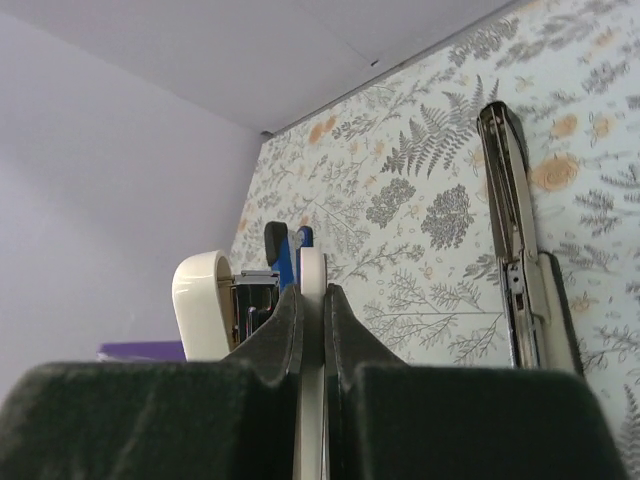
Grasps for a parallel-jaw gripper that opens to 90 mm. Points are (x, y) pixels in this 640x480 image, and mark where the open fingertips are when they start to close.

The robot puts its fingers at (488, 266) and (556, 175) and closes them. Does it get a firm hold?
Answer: Yes

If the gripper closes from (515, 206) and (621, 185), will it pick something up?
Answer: No

